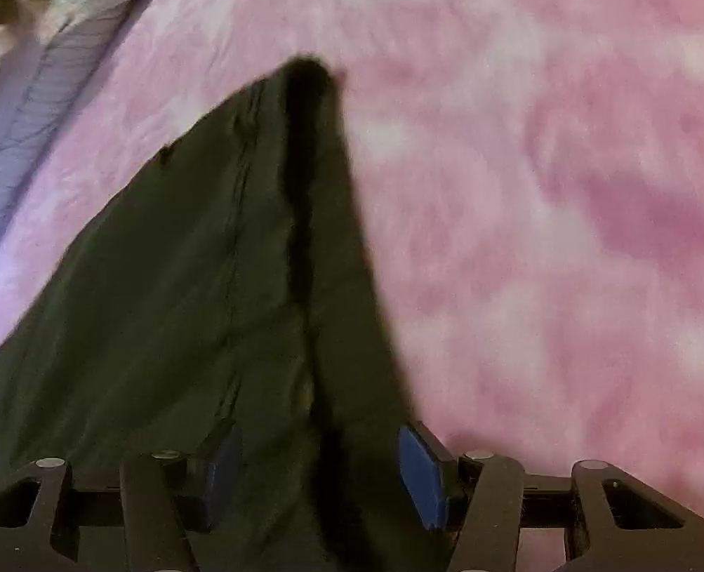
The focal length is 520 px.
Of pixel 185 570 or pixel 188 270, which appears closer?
pixel 185 570

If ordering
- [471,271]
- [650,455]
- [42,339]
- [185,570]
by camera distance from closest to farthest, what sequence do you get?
[185,570] → [650,455] → [471,271] → [42,339]

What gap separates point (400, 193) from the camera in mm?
224

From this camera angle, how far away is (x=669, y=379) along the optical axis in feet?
0.452

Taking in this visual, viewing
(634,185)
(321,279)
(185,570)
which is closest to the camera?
(185,570)

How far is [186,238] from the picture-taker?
293 millimetres

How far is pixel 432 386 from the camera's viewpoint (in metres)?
0.189

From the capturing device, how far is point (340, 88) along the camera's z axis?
0.267 m

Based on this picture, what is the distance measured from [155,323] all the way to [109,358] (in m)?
0.057

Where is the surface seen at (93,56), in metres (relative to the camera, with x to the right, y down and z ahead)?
(-0.313, -0.287, 0.545)

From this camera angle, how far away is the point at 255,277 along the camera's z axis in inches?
9.81

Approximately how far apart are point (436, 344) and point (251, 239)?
113 millimetres

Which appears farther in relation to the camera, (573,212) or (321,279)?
(321,279)

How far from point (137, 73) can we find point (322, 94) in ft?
0.956

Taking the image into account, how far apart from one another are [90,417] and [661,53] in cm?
37.8

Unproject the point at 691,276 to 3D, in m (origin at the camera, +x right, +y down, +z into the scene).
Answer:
(0.108, -0.004, 0.141)

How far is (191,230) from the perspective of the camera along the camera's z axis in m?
0.293

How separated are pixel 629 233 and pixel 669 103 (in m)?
0.054

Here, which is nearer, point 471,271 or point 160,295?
point 471,271

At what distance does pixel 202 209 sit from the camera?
291mm

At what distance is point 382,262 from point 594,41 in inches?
5.16

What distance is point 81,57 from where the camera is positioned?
1.769 ft

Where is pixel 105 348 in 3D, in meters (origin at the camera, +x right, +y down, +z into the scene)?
(-0.165, 0.041, 0.324)
